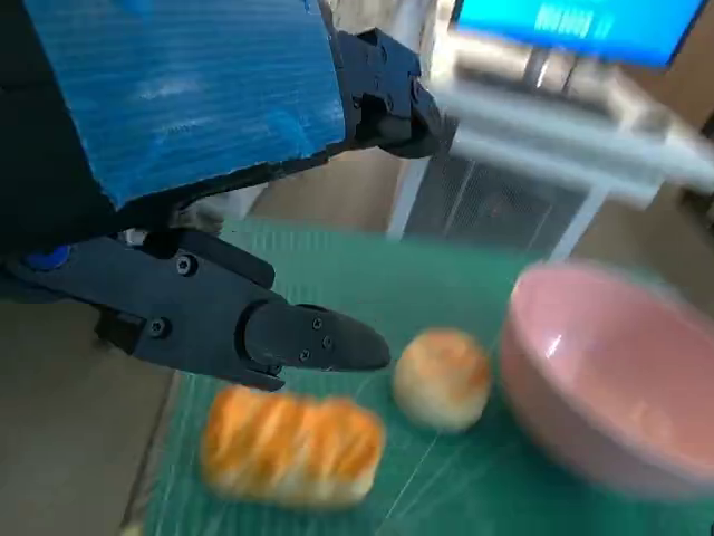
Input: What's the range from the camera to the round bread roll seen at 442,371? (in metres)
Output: 0.331 metres
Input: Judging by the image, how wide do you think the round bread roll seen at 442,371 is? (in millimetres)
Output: 78 millimetres
